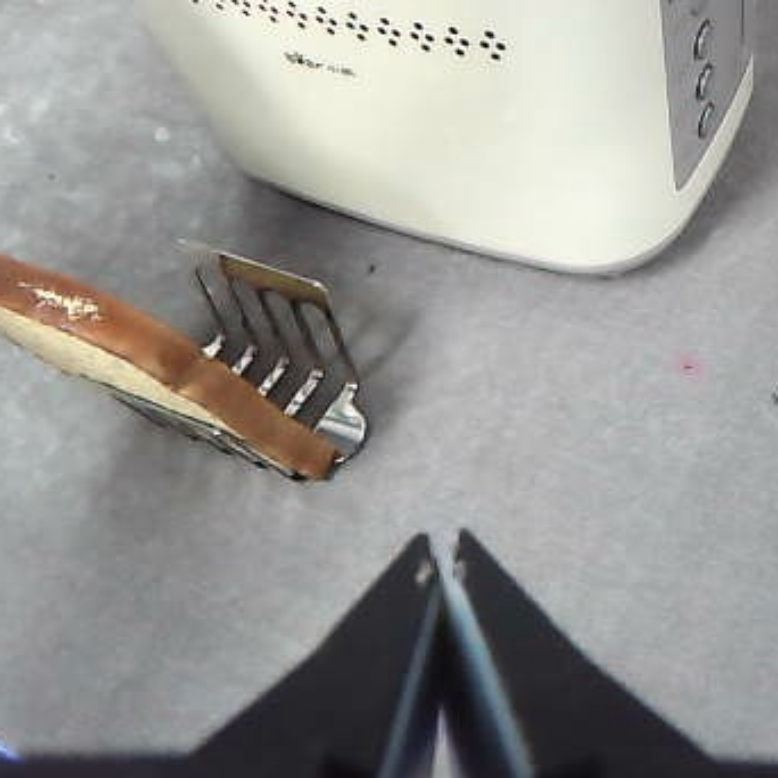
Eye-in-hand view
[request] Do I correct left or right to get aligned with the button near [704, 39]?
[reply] Right.
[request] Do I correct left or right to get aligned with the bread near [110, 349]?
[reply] Left.
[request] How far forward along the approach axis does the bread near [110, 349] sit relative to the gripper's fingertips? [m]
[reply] 0.206 m.
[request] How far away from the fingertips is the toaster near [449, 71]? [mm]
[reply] 275 mm.
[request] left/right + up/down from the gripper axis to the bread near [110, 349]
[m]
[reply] Left 0.108 m and down 0.044 m.
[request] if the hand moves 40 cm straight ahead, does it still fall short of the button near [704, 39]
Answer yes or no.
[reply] No.
